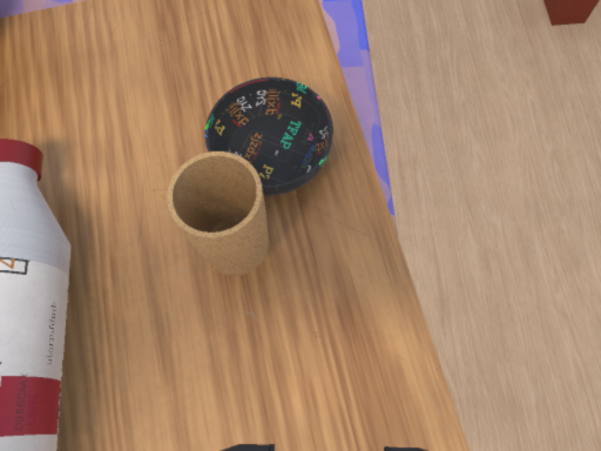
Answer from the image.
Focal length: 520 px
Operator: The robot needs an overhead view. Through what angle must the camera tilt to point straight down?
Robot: 22°
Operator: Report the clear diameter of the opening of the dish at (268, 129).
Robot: 7 cm
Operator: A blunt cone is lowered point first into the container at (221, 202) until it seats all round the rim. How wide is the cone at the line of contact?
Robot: 4 cm
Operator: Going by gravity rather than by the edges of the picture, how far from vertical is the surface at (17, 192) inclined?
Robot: 41°
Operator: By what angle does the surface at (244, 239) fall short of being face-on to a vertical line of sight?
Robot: 89°
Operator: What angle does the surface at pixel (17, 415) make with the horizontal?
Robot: 55°
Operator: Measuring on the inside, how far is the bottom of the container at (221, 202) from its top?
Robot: 7 cm
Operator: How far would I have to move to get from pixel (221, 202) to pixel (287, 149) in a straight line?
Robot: 6 cm
